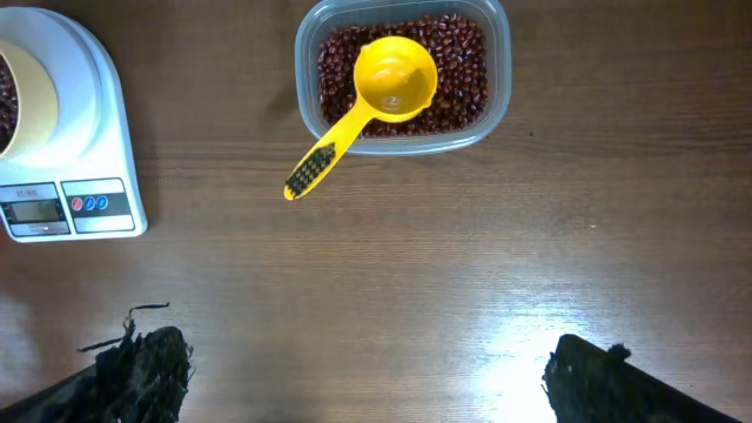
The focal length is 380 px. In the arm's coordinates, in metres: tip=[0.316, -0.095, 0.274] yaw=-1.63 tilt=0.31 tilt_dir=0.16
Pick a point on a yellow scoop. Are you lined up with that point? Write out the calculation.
Yellow scoop: at (395, 66)
Going straight down, the gripper lands at: (394, 210)
Offset right in the picture ≈ 0.001 m
Offset up in the picture ≈ 0.123 m
Picture right, in the arm's axes = (cos(yaw), sin(yaw)) = (cos(-1.63), sin(-1.63)) = (-0.059, -0.998)
Picture up, in the arm's axes = (-sin(yaw), cos(yaw)) = (0.998, -0.059)
Move = offset right × picture right + offset up × picture up = 0.001 × (-0.059, -0.998) + 0.123 × (0.998, -0.059) = (0.123, -0.008) m
New position = tip + move = (0.316, -0.095) + (0.123, -0.008) = (0.439, -0.103) m
Distance to move = √(0.123² + (-0.008)²) = 0.123 m
Lined up (within 0.02 m)? 0.123 ≥ 0.02, so no
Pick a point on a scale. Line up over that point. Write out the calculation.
Scale: at (68, 186)
Going straight down, the gripper lands at: (394, 210)
Offset right in the picture ≈ -0.328 m
Offset up in the picture ≈ 0.024 m
Picture right, in the arm's axes = (cos(yaw), sin(yaw)) = (cos(-1.63), sin(-1.63)) = (-0.059, -0.998)
Picture up, in the arm's axes = (-sin(yaw), cos(yaw)) = (0.998, -0.059)
Move = offset right × picture right + offset up × picture up = -0.328 × (-0.059, -0.998) + 0.024 × (0.998, -0.059) = (0.043, 0.326) m
New position = tip + move = (0.316, -0.095) + (0.043, 0.326) = (0.359, 0.231) m
Distance to move = √(0.043² + 0.326²) = 0.329 m
Lined up before the move (within 0.02 m)? 0.329 ≥ 0.02, so no
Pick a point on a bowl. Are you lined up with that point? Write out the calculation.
Bowl: at (35, 88)
Going straight down, the gripper lands at: (394, 210)
Offset right in the picture ≈ -0.303 m
Offset up in the picture ≈ 0.109 m
Picture right, in the arm's axes = (cos(yaw), sin(yaw)) = (cos(-1.63), sin(-1.63)) = (-0.059, -0.998)
Picture up, in the arm's axes = (-sin(yaw), cos(yaw)) = (0.998, -0.059)
Move = offset right × picture right + offset up × picture up = -0.303 × (-0.059, -0.998) + 0.109 × (0.998, -0.059) = (0.127, 0.296) m
New position = tip + move = (0.316, -0.095) + (0.127, 0.296) = (0.443, 0.201) m
Distance to move = √(0.127² + 0.296²) = 0.322 m
Lined up (within 0.02 m)? 0.322 ≥ 0.02, so no
